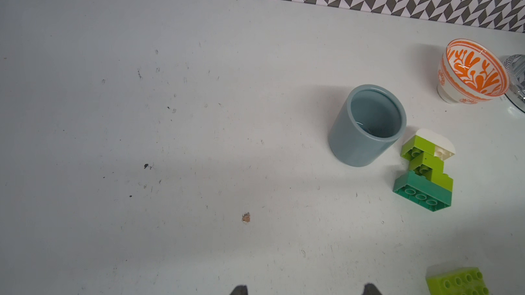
Let's figure out how wide the patterned orange-and-white bowl is. I need it in centimeters. Just the number.
11.3
Guess how far the grey-blue cup is from the lens. I need it in centimeters. Just the number.
31.0
